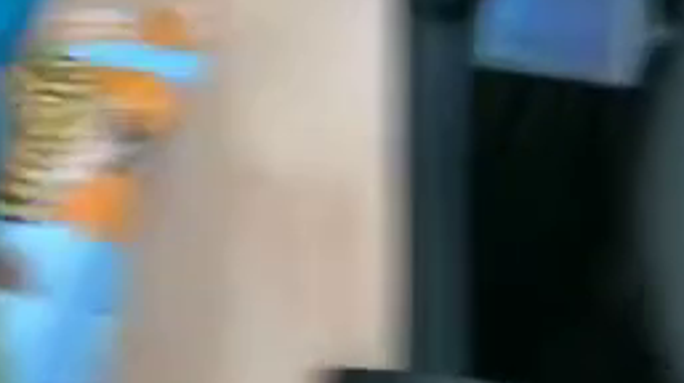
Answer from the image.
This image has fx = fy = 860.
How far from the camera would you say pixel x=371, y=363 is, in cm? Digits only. 19.1
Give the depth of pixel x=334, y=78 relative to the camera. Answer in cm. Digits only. 20.1
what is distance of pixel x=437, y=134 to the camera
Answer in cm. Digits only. 21.8
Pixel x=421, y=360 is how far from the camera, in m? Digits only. 0.198
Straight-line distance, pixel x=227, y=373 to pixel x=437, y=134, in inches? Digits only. 3.3
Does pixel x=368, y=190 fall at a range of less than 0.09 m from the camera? No.
